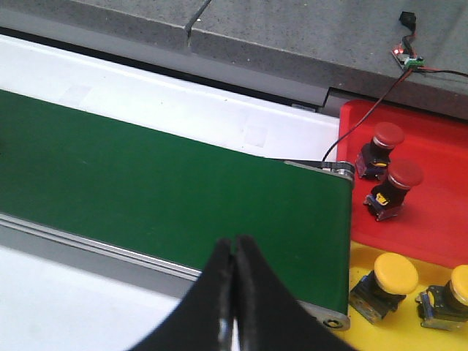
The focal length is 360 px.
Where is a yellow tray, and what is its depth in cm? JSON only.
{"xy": [400, 332], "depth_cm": 35.4}
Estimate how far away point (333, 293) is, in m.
0.30
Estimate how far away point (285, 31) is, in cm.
53.8
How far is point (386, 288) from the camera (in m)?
0.31
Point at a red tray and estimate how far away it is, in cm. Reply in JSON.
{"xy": [428, 232], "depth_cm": 43.2}
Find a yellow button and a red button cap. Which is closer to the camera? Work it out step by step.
Yellow button: at (397, 277), depth ≈ 30.9 cm
Red button cap: at (405, 173), depth ≈ 39.0 cm
Comparison: 30.9 < 39.0
Closer: yellow button
